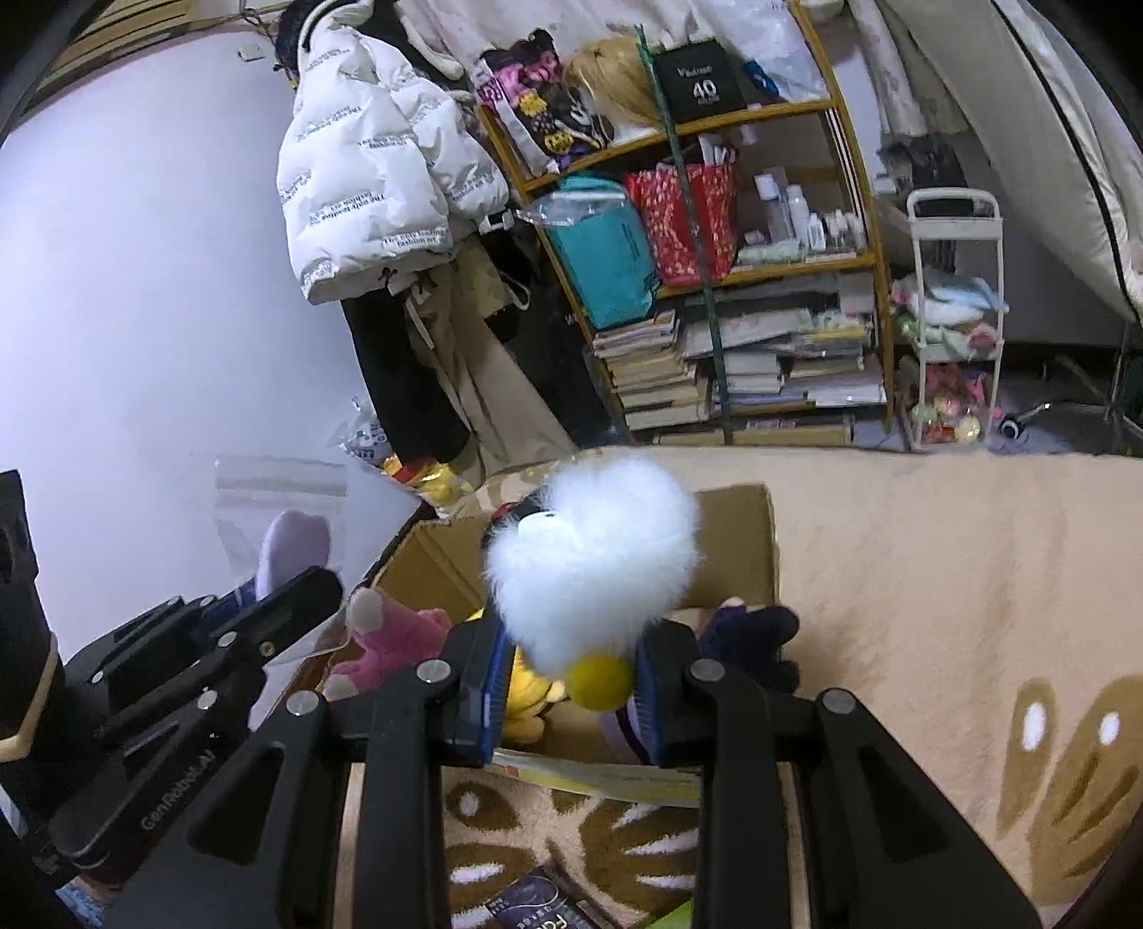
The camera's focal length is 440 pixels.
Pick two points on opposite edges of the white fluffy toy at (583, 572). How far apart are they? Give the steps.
Real size ≈ 5.5 cm
Edge pixels: (532, 668), (645, 457)
Size in pixels = √((645 - 532)² + (668 - 457)²) = 239 px
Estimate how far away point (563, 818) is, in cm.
20.8
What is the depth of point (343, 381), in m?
1.072
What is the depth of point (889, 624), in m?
0.216
